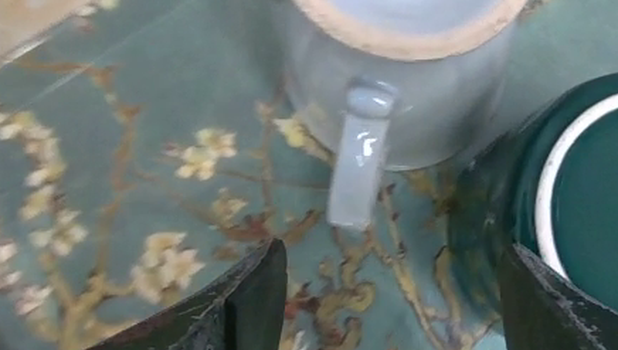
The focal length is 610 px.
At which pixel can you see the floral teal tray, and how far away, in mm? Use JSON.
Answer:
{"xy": [92, 199], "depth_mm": 246}

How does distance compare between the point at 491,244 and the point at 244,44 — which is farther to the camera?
the point at 244,44

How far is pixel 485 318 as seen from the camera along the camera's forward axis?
22.4 cm

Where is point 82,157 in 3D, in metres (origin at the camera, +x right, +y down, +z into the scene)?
(-0.084, -0.006, 0.248)

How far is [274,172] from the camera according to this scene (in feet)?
0.786

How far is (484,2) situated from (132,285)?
0.541 feet

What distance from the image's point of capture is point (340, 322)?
9.03 inches

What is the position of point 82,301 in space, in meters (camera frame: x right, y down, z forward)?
(-0.082, 0.046, 0.241)

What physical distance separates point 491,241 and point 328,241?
82mm

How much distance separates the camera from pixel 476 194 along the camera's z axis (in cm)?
18.7

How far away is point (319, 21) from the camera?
14.7 centimetres

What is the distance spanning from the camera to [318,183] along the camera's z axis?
237mm

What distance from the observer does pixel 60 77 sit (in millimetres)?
251

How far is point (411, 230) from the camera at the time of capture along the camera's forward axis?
23.1 cm

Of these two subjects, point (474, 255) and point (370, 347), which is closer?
point (474, 255)

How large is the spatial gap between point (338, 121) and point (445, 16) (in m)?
0.057

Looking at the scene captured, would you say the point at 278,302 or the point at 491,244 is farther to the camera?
the point at 491,244

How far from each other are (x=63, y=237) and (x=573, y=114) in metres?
0.189
